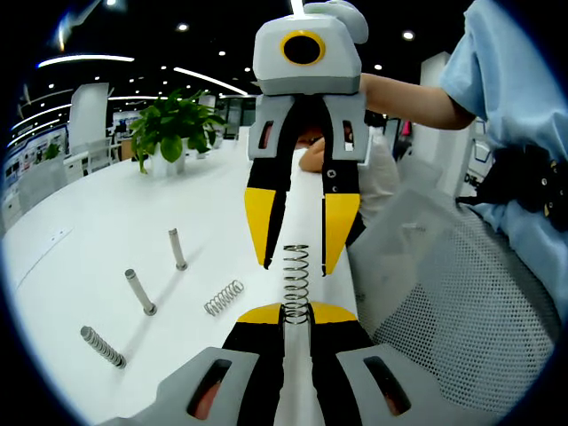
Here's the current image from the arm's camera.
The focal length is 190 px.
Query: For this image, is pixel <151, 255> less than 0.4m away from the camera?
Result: yes
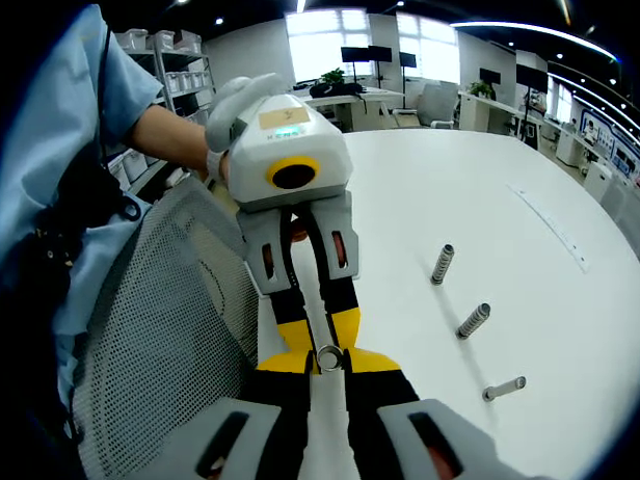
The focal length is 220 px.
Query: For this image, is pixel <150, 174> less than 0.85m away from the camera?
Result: no
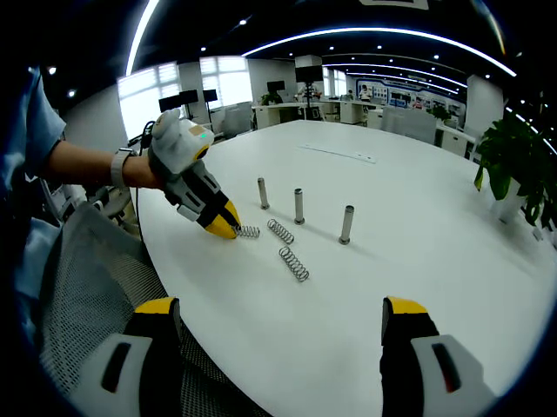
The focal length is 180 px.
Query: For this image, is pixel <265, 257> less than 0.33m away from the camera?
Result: yes
